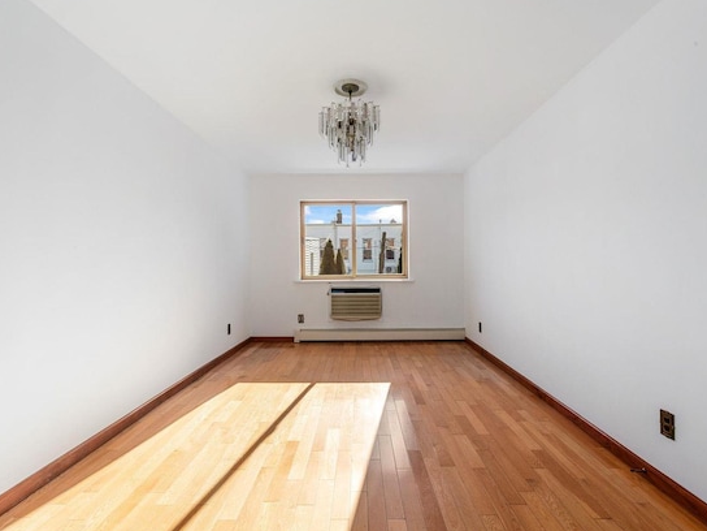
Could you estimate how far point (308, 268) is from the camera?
5481 millimetres

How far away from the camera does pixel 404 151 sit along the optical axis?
4.19 meters

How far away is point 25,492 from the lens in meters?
1.79

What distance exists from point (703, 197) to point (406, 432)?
193cm

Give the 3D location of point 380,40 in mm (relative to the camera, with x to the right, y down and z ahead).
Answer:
(147, -1234, 2108)

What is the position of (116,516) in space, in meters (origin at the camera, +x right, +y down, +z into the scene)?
(-1.00, 1.06, 1.65)

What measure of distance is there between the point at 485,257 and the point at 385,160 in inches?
64.2

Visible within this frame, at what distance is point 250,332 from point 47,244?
11.6 ft

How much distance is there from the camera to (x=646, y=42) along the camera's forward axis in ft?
6.17

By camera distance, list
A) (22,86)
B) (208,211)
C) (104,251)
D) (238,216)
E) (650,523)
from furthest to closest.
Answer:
(238,216) → (208,211) → (104,251) → (22,86) → (650,523)

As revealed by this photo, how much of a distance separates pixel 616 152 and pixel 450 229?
3.23 metres

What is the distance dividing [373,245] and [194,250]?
258 cm

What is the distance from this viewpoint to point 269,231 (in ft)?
17.6

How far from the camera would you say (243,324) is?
5085mm

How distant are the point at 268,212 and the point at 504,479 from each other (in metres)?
4.36

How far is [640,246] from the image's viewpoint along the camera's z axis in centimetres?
193

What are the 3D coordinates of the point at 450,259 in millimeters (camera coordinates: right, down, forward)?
(1349, -83, 5332)

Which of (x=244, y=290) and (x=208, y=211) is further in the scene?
(x=244, y=290)

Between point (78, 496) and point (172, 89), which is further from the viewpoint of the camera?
point (172, 89)

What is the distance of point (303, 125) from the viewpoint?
3.42 meters

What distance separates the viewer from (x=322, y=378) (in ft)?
11.9

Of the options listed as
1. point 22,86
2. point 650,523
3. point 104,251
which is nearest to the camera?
point 650,523

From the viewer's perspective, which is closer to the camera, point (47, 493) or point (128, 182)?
point (47, 493)
